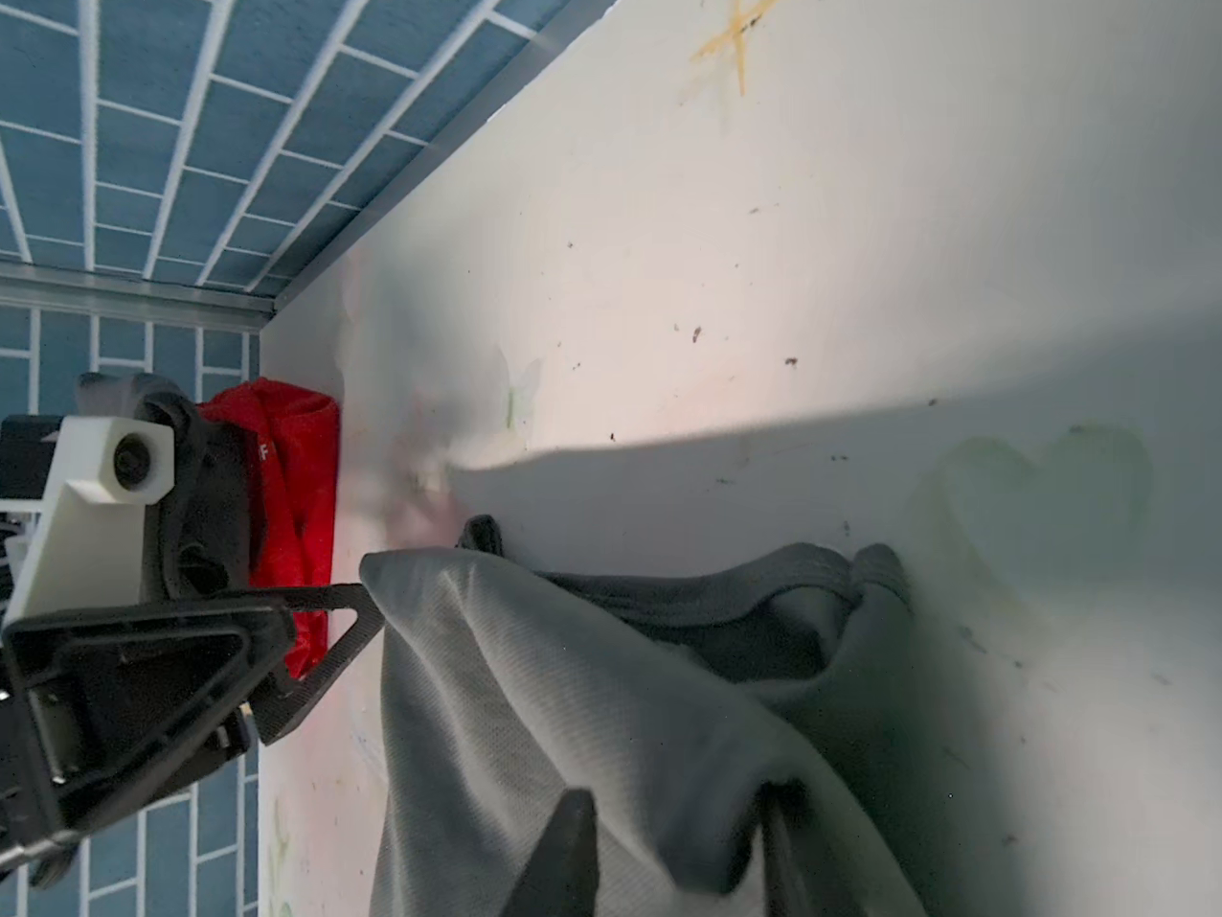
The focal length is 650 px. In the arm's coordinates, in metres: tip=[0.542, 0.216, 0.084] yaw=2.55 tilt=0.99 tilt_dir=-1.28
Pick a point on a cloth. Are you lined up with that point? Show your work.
Cloth: at (292, 418)
Spot straight below the gripper: (674, 813)
Gap right in the picture ≈ -0.400 m
Gap up in the picture ≈ 0.101 m
Picture right, in the arm's axes = (cos(yaw), sin(yaw)) = (cos(2.55), sin(2.55)) = (-0.830, 0.558)
Picture up, in the arm's axes = (-sin(yaw), cos(yaw)) = (-0.558, -0.830)
Move = gap right · picture right + gap up · picture up = -0.400 · (-0.830, 0.558) + 0.101 · (-0.558, -0.830) = (0.276, -0.307) m
Goal = tip + move = (0.542, 0.216) + (0.276, -0.307) = (0.818, -0.091) m
Distance to move = √(0.276² + (-0.307)²) = 0.413 m
Lined up (within 0.02 m)? 0.413 ≥ 0.02, so no
